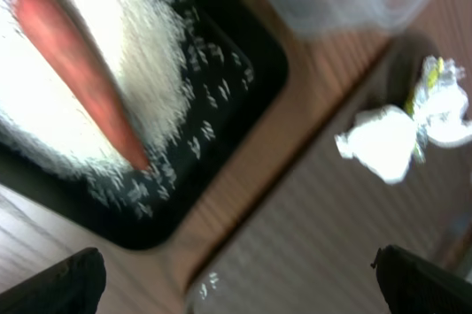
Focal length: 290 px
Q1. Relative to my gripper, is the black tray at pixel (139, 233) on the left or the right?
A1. Left.

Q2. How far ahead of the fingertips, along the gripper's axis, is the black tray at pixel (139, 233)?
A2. 11.1 cm.

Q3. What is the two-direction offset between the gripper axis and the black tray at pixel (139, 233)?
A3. Left: 8.0 cm; down: 8.4 cm.

